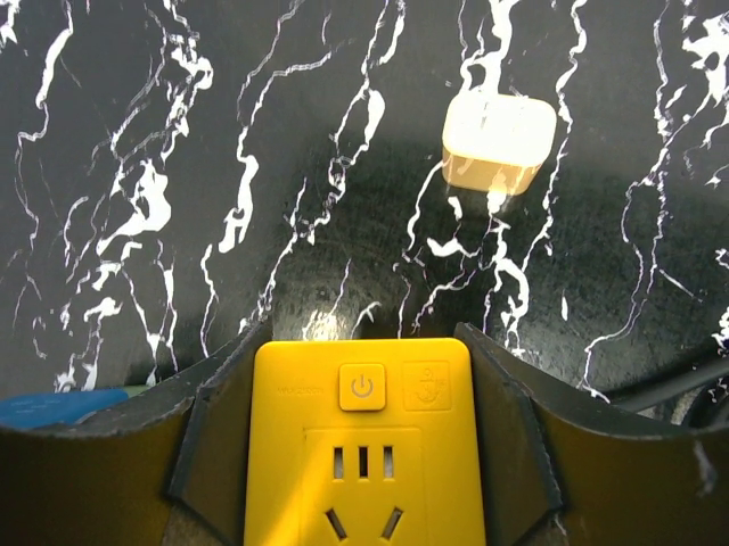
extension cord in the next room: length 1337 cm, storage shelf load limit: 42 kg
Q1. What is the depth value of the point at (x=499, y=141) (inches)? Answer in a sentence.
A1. I'd estimate 6.8 inches.

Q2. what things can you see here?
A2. a yellow power socket, a pale rounded block, a black marbled surface, something blue, a black cable or tube and the gripper

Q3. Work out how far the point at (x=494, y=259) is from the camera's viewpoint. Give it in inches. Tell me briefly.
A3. Maybe 8.3 inches.

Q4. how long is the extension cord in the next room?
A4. 1337 cm

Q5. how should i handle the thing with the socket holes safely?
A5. keep it dry, poke nothing into the slots

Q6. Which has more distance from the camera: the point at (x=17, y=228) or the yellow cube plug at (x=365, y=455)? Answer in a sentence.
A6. The point at (x=17, y=228) is the farther one.

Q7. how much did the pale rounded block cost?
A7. can't tell from a photo

